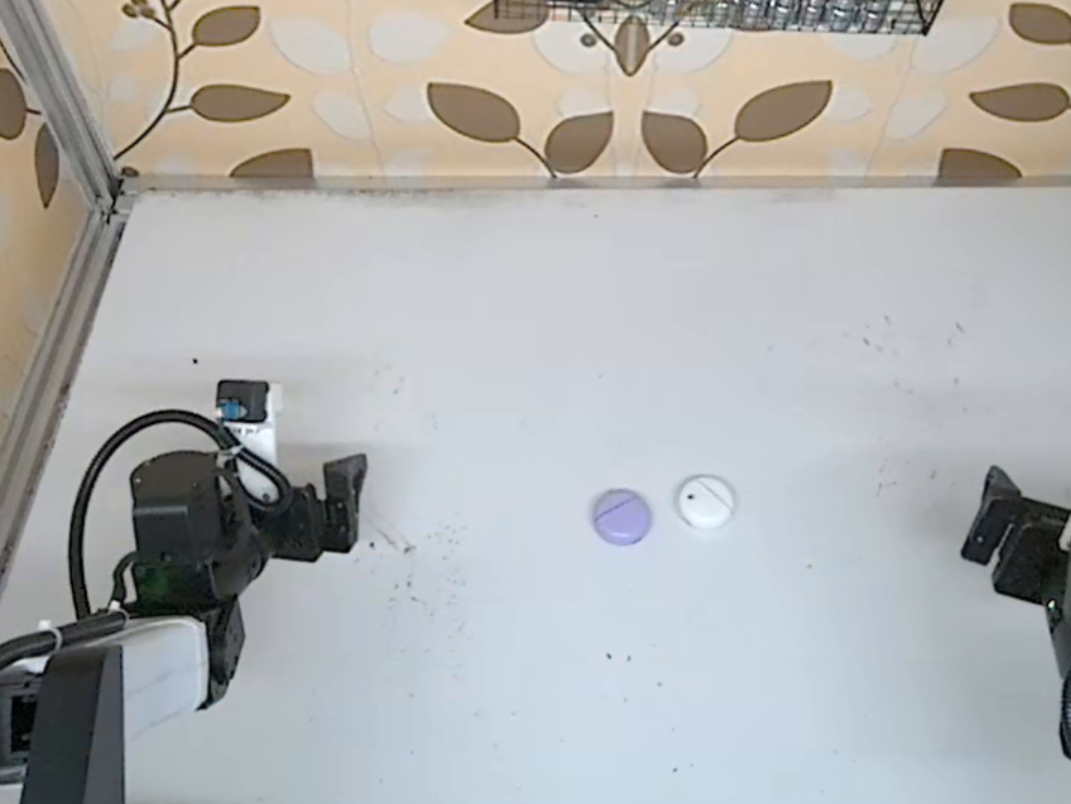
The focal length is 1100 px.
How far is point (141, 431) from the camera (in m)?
0.81
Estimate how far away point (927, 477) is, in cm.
99.4
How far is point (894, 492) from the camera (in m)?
0.99
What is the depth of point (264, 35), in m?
1.11
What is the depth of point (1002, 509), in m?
0.76
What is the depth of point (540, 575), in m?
0.94
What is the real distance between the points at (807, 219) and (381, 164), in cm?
47.8
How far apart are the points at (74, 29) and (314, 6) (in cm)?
25.0
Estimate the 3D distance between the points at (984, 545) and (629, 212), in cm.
56.3
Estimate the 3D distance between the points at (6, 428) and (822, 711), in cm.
80.7
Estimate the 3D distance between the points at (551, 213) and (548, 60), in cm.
17.1
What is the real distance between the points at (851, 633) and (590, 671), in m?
0.22
